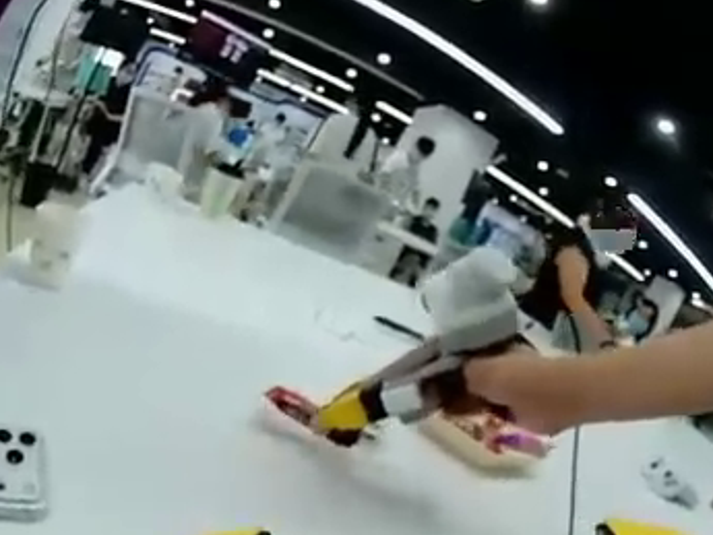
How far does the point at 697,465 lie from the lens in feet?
2.95

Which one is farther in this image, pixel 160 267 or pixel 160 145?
pixel 160 145

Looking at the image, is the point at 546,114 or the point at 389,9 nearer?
the point at 389,9

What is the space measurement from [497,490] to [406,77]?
5846 mm

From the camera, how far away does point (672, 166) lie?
362.1 cm

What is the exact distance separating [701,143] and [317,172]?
11.395ft

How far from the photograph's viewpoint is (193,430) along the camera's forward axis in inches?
13.39

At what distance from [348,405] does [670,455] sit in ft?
3.54

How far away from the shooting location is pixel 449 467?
1.496 feet

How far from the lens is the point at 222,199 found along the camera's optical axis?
1.04 m

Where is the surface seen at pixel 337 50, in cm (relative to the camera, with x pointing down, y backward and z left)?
(-288.8, -533.9, 33.6)

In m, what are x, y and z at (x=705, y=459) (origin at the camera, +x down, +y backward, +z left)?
(0.630, -1.031, -1.178)

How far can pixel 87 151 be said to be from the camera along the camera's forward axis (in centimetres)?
354.3

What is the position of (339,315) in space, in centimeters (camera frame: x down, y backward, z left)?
(8.9, -82.8, 3.2)

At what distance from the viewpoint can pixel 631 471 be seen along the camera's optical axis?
2.153 feet

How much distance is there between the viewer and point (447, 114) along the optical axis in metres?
5.33

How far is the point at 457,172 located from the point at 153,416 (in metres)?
5.29

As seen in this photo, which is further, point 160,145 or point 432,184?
point 432,184

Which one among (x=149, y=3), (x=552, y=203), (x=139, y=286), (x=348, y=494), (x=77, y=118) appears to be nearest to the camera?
(x=348, y=494)

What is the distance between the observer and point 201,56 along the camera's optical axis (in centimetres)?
252.7

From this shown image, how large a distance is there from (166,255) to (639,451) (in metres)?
1.09

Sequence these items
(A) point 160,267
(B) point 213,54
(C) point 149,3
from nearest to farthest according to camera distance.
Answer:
(A) point 160,267 < (B) point 213,54 < (C) point 149,3

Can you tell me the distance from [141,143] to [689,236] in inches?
221.60
